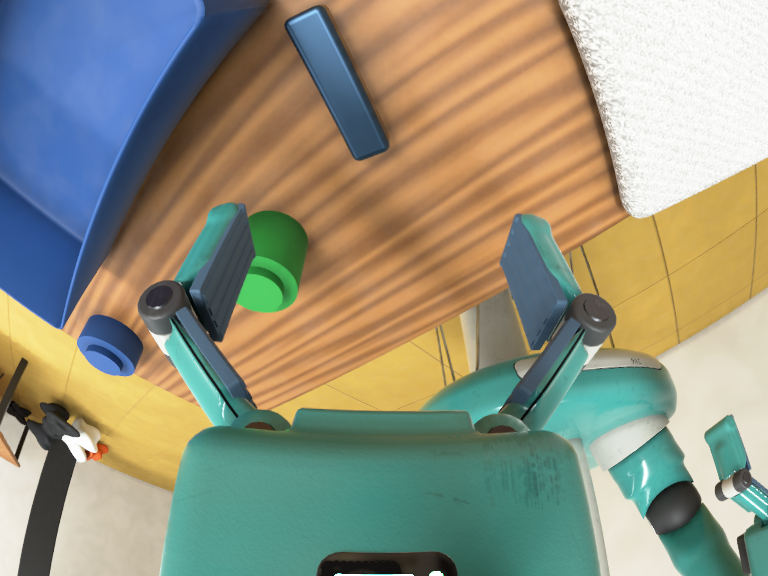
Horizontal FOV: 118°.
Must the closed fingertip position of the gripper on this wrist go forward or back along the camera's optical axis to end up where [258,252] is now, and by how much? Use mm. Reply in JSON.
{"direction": "forward", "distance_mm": 112}

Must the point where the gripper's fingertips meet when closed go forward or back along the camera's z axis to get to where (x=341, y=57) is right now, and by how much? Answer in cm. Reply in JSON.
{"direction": "forward", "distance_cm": 4.7}

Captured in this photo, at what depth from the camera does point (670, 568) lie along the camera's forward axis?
1163 millimetres

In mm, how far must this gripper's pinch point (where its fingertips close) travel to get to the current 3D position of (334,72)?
119

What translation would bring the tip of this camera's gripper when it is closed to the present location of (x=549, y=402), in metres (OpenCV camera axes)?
(0.042, 0.049, -0.053)

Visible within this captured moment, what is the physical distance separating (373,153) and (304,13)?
0.324ft

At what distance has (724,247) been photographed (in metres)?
1.274

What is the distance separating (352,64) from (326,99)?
0.026 m

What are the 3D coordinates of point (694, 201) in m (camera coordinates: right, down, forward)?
(1.258, -0.351, 1.114)

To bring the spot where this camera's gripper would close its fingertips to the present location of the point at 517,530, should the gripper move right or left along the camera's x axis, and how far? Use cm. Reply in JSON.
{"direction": "right", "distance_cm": 2.1}

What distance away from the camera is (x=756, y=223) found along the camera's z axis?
1155 millimetres

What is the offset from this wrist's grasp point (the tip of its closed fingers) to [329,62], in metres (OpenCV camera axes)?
(-0.029, -0.107, 0.049)

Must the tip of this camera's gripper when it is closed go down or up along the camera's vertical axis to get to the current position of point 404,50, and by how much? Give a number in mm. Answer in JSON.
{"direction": "up", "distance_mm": 125}

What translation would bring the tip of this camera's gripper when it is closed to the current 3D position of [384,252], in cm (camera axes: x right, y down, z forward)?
(0.2, -0.9, 18.0)

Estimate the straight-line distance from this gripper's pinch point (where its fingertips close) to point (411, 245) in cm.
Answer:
17.7

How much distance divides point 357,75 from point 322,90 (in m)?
0.022

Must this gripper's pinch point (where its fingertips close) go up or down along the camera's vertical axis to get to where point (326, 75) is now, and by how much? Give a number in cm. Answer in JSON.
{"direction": "up", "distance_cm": 10.2}

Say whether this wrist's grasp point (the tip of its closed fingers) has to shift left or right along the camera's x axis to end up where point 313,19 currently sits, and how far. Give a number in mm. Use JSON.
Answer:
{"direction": "left", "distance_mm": 37}

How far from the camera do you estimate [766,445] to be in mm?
1116

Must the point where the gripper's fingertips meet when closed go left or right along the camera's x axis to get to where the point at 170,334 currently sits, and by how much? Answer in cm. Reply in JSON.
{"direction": "left", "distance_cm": 5.7}
